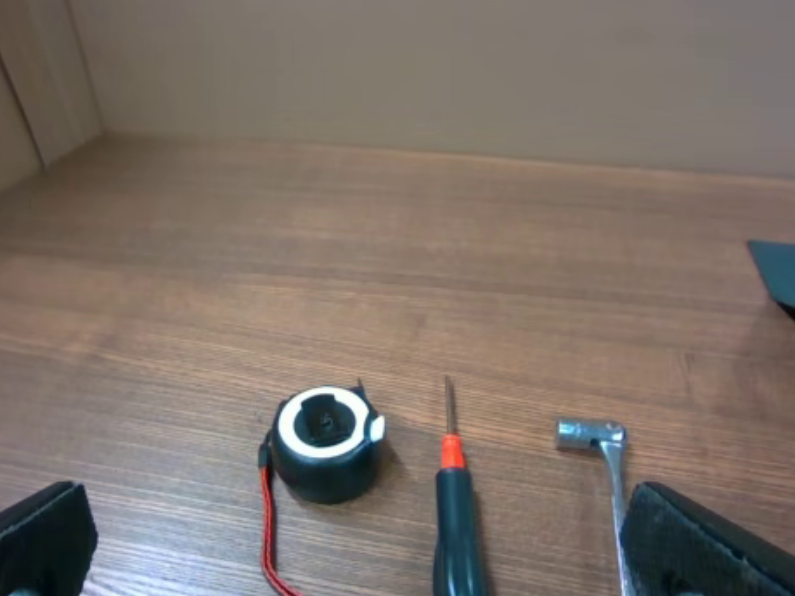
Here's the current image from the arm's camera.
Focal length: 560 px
Please check if the round black tape reel's width goes beyond 20 mm.
(A) Yes
(B) No
Answer:
(A) Yes
How far into the scene is the round black tape reel, counting from the camera?
(A) 273 mm
(B) 551 mm
(C) 136 mm
Answer:
(A) 273 mm
distance from camera to the screwdriver?
(A) 218 mm
(B) 101 mm
Answer:
(A) 218 mm
